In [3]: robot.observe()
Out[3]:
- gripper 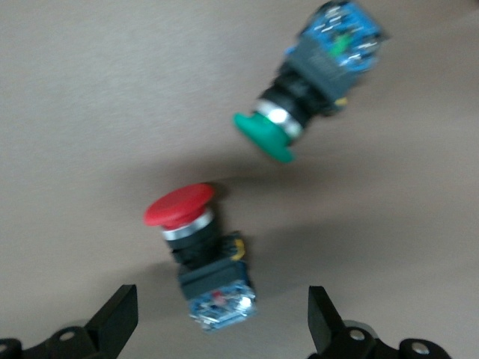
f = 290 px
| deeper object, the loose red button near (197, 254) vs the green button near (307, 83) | loose red button |
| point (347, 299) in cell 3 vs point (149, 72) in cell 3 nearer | point (149, 72) in cell 3 |
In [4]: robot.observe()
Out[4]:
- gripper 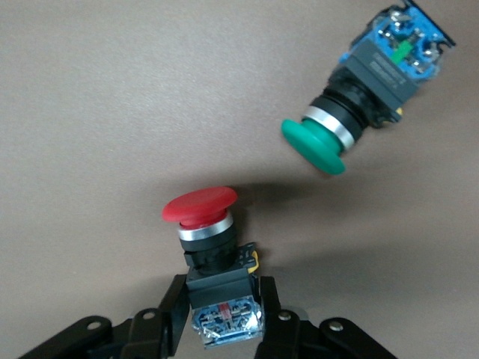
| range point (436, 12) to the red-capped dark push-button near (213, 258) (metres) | 0.163 |
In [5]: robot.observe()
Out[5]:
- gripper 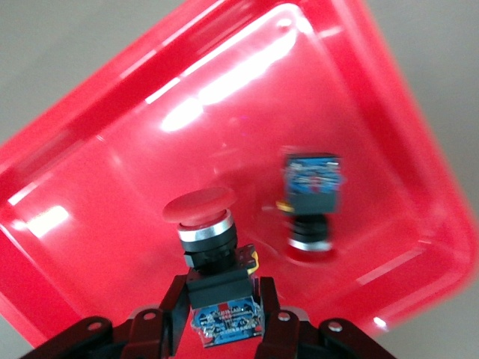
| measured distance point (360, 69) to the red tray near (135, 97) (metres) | 0.151 |
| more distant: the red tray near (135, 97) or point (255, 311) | red tray near (135, 97) |
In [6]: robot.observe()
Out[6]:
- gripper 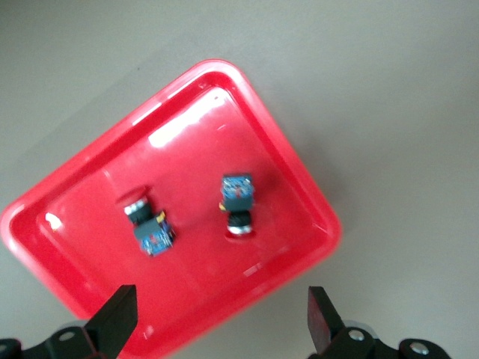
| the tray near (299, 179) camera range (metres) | 0.329 |
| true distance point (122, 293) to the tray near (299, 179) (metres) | 0.235 |
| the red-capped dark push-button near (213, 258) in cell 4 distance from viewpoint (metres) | 0.140 |
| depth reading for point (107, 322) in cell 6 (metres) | 0.117 |
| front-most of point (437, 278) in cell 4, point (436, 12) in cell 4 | point (436, 12) in cell 4 |
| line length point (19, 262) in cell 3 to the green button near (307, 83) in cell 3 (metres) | 0.193 |
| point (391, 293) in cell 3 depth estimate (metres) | 0.195 |
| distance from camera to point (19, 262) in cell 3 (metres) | 0.173 |
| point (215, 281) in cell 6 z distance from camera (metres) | 0.391 |
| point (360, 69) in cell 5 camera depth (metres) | 0.181 |
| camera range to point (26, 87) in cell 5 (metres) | 0.210 |
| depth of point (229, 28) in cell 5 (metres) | 0.193 |
